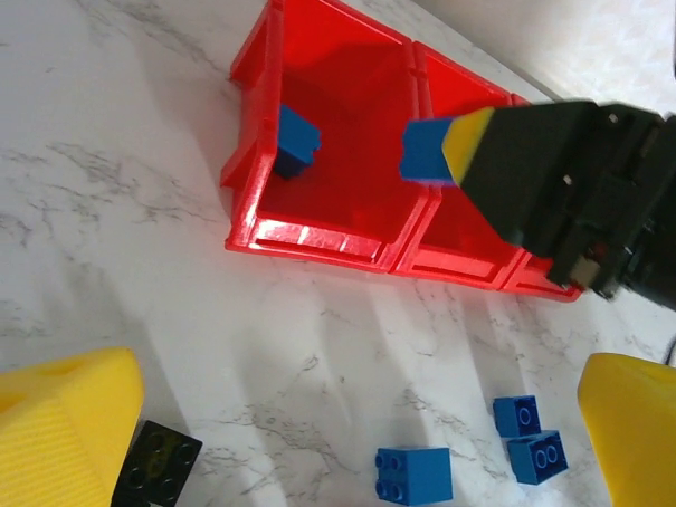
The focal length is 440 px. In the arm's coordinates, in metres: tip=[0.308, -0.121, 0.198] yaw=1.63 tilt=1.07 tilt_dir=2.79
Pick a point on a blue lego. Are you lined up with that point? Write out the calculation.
Blue lego: at (413, 474)
Going straight down, the gripper lands at: (161, 404)
Offset right in the picture ~ 0.152 m
Offset up in the picture ~ -0.037 m
Picture right, in the arm's axes = (cos(yaw), sin(yaw)) = (cos(1.63), sin(1.63)) = (-0.059, 0.998)
Picture up, in the arm's axes = (-sin(yaw), cos(yaw)) = (-0.998, -0.059)
Move = offset right * picture right + offset up * picture up = 0.152 * (-0.059, 0.998) + (-0.037) * (-0.998, -0.059) = (0.028, 0.154) m
Goal = tip + move = (0.308, -0.121) + (0.028, 0.154) = (0.336, 0.033) m
Distance to move = sqrt(0.028**2 + 0.154**2) = 0.157 m
Lined up (within 0.02 m)? 0.157 >= 0.02, so no
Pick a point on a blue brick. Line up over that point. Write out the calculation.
Blue brick: at (538, 457)
Going straight down, the gripper lands at: (161, 404)
Offset right in the picture ~ 0.297 m
Offset up in the picture ~ -0.031 m
Picture right, in the arm's axes = (cos(yaw), sin(yaw)) = (cos(1.63), sin(1.63)) = (-0.059, 0.998)
Picture up, in the arm's axes = (-sin(yaw), cos(yaw)) = (-0.998, -0.059)
Move = offset right * picture right + offset up * picture up = 0.297 * (-0.059, 0.998) + (-0.031) * (-0.998, -0.059) = (0.013, 0.298) m
Goal = tip + move = (0.308, -0.121) + (0.013, 0.298) = (0.321, 0.177) m
Distance to move = sqrt(0.013**2 + 0.298**2) = 0.298 m
Lined up before moving (within 0.02 m)? 0.298 >= 0.02, so no
